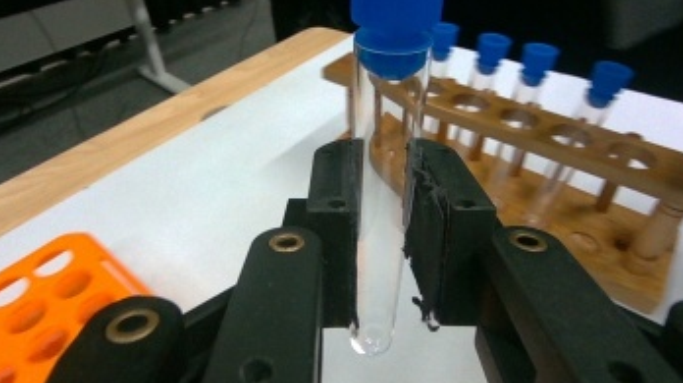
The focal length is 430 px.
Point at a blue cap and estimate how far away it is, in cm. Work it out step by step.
Location: (611, 75)
Endpoints: (601, 106), (615, 64)
Span in pixels = √((615 - 601)² + (106 - 64)²) = 44 px
True span ≈ 2.2 cm
Distance from the camera = focal length · true span / span in pixels = 430 · 2.2 / 44 = 21.5 cm
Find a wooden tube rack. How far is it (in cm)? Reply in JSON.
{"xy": [621, 240], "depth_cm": 26.4}
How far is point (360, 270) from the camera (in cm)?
9.0
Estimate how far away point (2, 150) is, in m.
1.442
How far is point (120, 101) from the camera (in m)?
1.672
